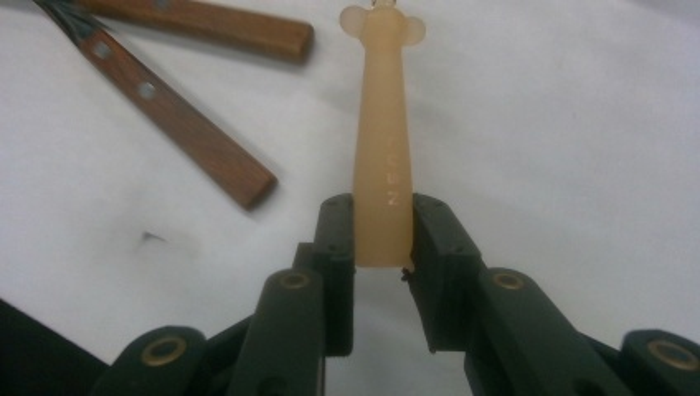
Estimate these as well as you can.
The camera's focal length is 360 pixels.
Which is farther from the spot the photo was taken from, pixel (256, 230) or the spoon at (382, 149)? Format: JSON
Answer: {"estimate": "pixel (256, 230)"}
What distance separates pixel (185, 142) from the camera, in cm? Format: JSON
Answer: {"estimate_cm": 13.4}
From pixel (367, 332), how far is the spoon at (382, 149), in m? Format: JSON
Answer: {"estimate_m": 0.076}
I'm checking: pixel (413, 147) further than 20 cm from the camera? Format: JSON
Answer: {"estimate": false}
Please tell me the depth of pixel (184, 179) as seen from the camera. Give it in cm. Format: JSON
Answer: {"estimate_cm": 14.1}
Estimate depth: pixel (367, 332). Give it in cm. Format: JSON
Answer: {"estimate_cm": 12.9}
